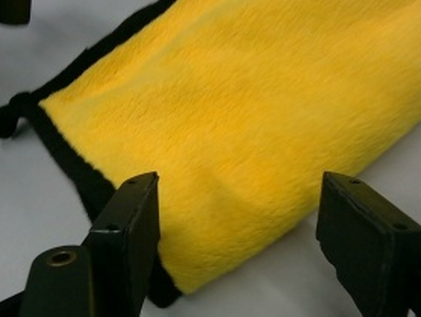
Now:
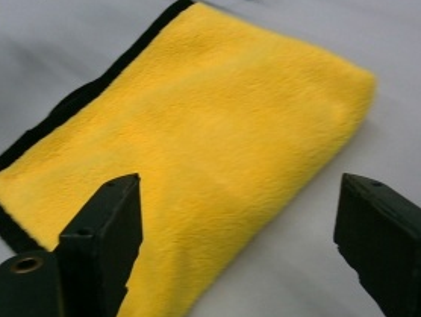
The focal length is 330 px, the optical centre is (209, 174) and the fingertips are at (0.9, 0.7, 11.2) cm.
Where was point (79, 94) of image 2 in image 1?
[143, 12]
